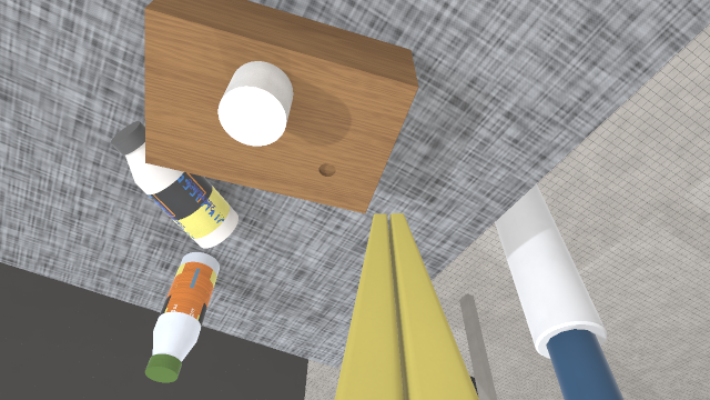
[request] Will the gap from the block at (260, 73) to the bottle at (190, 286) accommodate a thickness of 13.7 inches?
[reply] no
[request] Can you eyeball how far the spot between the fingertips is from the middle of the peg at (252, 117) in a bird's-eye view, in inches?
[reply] 3.6
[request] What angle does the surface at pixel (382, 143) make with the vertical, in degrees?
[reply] 90
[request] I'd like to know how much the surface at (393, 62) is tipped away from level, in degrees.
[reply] 90
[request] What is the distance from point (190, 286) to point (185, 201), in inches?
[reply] 4.6
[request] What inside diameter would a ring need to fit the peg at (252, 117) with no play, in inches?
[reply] 1.7
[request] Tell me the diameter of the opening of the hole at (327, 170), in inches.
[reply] 0.5
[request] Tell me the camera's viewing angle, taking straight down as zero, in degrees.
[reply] 40
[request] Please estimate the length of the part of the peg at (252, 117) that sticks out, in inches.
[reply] 1.4
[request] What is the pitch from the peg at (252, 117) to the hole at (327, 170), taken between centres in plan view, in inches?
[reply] 3.2
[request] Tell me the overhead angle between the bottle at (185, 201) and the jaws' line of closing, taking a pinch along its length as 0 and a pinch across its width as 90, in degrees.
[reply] 64
